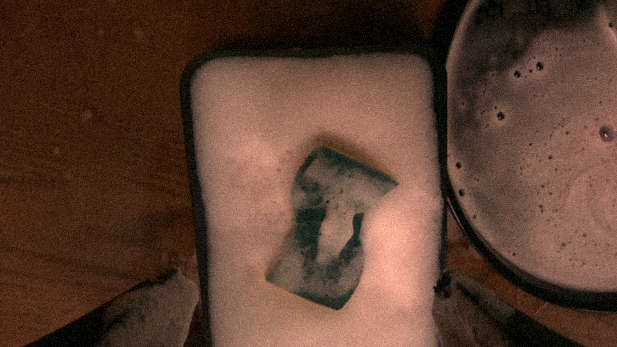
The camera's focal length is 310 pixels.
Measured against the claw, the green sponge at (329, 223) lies right.
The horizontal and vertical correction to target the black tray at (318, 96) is 6 millimeters to the right and 21 millimeters up.
